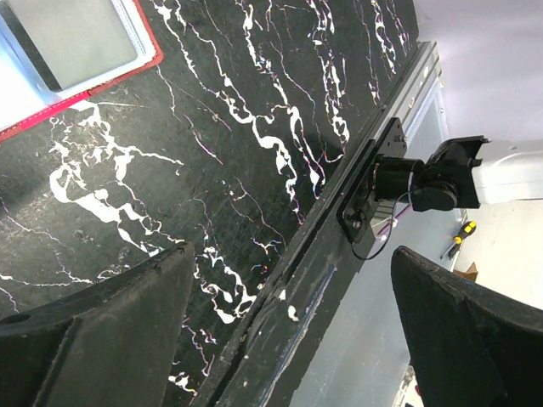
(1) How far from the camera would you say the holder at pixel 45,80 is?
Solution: Roughly 7.9 inches
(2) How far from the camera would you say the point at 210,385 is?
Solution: Roughly 13.4 inches
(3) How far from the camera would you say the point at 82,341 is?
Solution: Roughly 2.9 inches
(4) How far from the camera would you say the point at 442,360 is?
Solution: Roughly 3.7 inches
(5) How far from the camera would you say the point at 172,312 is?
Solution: Roughly 5.0 inches
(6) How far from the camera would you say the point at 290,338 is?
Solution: Roughly 16.8 inches
